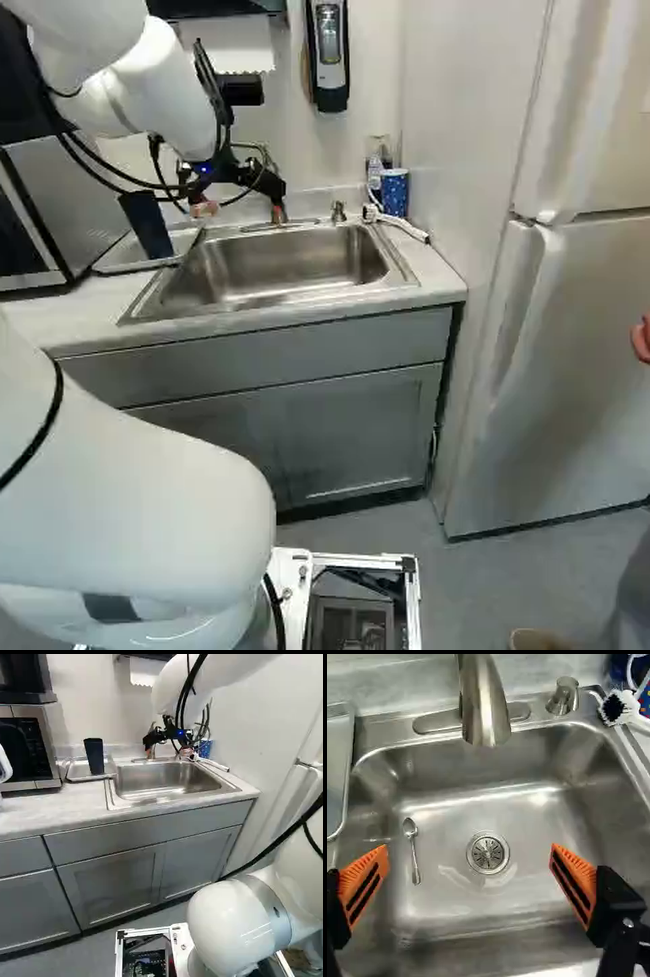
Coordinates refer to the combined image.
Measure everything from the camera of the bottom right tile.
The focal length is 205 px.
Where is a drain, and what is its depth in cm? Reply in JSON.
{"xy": [489, 853], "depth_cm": 54.0}
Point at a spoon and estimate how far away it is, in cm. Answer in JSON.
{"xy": [411, 850], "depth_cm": 54.6}
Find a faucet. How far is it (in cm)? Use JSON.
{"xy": [485, 700], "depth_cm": 19.6}
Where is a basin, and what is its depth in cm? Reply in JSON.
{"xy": [441, 901], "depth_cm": 49.4}
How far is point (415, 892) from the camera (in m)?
0.506
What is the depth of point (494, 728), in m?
0.198
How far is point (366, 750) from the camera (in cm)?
43.1
